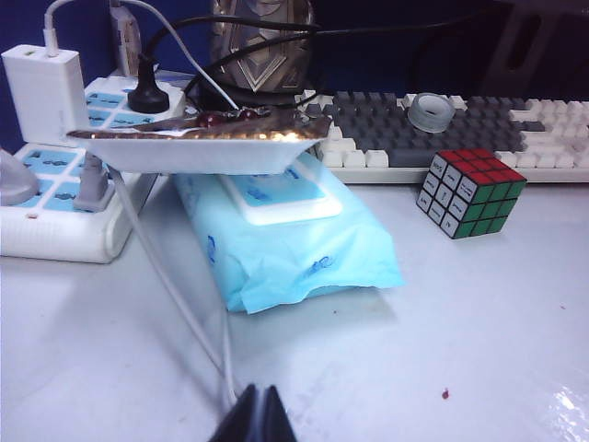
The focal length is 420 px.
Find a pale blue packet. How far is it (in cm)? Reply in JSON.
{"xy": [286, 231], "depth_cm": 25.9}
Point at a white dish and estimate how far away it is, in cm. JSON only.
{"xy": [198, 142], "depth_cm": 20.5}
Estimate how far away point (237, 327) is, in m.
0.257
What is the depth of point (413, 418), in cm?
22.5
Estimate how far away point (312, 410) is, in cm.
22.1
